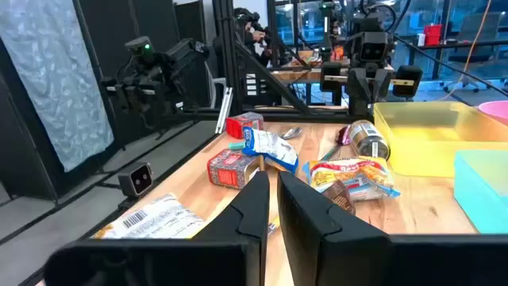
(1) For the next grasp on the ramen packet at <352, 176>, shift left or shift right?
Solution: The answer is right.
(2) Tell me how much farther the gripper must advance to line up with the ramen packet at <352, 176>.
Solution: It's 8.9 in.
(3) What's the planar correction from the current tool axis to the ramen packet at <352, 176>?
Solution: It's 5.0 in right and 4.6 in down.
